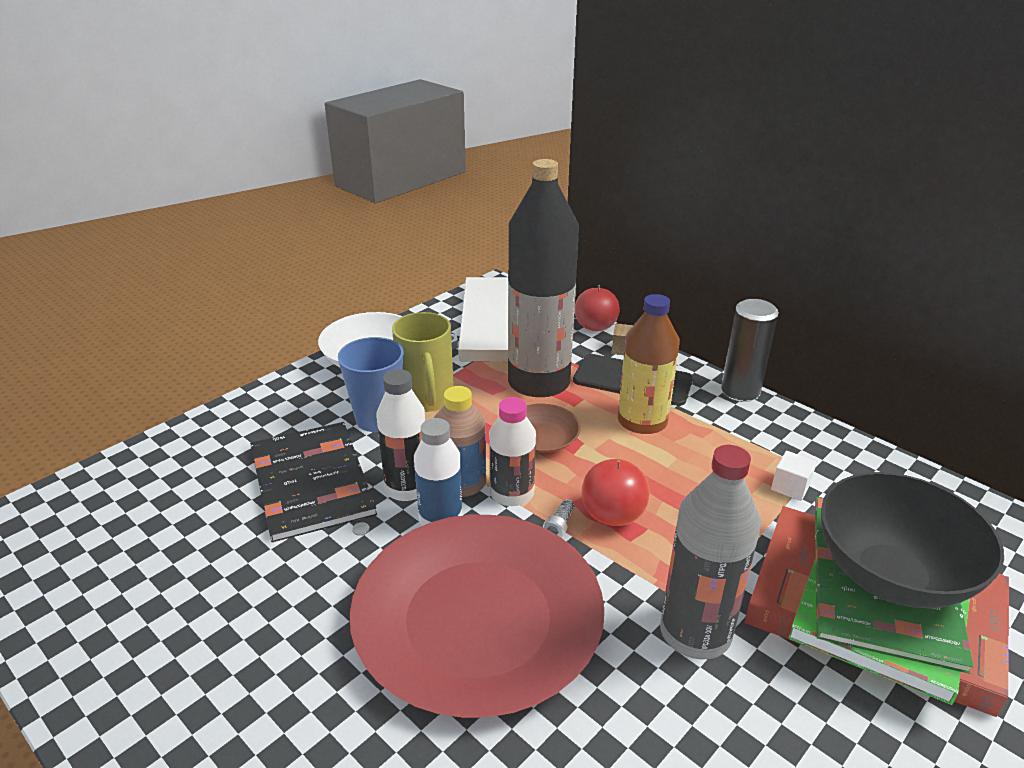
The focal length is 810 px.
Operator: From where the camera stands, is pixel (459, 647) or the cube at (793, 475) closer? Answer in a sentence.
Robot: Measured from the camera, the closer of pixel (459, 647) and the cube at (793, 475) is pixel (459, 647).
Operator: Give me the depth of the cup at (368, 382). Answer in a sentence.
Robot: The cup at (368, 382) has a depth from the camera of 98.0 centimetres.
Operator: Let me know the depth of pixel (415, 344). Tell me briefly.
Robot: The image puts pixel (415, 344) at a depth of 101.3 centimetres.
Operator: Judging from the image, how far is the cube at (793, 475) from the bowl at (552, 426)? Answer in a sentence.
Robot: The 3D distance between the cube at (793, 475) and the bowl at (552, 426) comes to 29.9 centimetres.
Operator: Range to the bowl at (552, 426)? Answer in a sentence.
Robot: In camera coordinates, the bowl at (552, 426) has a depth of 104.2 centimetres.
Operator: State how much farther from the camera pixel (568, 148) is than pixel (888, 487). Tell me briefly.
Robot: Relative to pixel (888, 487), pixel (568, 148) is further back by 344.6 centimetres.
